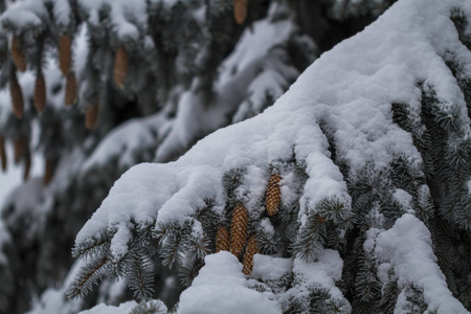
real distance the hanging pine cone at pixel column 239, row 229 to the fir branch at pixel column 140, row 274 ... 0.170 metres.
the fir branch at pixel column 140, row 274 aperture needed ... 0.041 metres.
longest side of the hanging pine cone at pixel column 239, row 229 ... 0.080 metres.
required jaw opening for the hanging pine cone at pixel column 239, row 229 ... 0.025 metres.
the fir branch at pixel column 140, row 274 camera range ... 1.025 metres.
